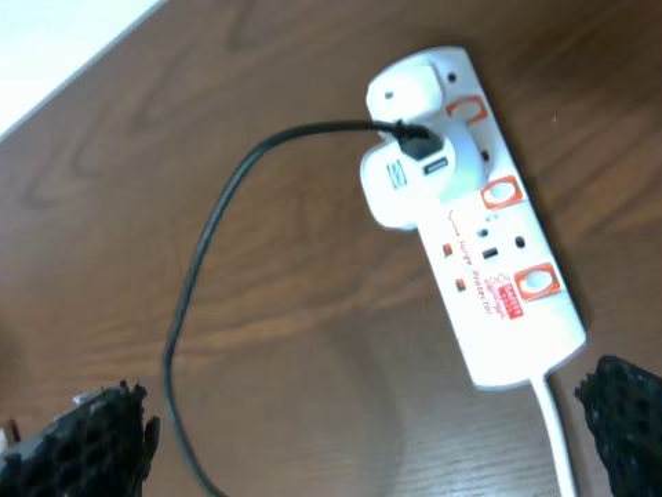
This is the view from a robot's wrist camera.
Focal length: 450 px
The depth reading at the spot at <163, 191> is 431 millimeters.
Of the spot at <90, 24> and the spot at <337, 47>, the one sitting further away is the spot at <90, 24>.
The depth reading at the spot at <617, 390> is 81 millimeters.
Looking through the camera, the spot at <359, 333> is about 322 millimeters away.
